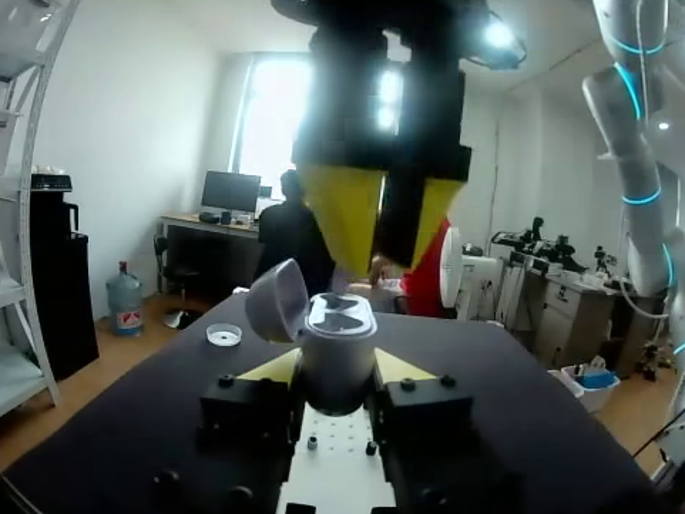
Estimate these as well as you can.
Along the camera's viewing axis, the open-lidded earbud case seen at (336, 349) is 91 mm out.
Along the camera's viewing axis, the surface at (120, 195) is 1646 mm out.
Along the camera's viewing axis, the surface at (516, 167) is 2620 mm out.
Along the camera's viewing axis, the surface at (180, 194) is 2344 mm out.
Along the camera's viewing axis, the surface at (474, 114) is 2554 mm out.
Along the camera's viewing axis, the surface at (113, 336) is 1463 mm out.
